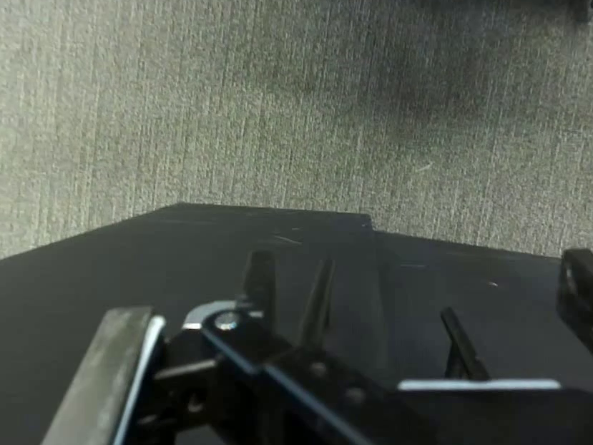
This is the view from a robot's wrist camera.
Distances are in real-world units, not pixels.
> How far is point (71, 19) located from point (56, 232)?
About 38.8 cm
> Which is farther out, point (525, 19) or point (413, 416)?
Point (525, 19)
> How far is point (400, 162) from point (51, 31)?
About 66.3 cm
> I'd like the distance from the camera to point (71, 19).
About 95.4 cm
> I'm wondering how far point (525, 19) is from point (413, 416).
About 90.6 cm
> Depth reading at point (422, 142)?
About 88.0 cm
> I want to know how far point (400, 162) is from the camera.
About 89.0 cm
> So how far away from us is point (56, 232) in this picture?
About 101.7 cm
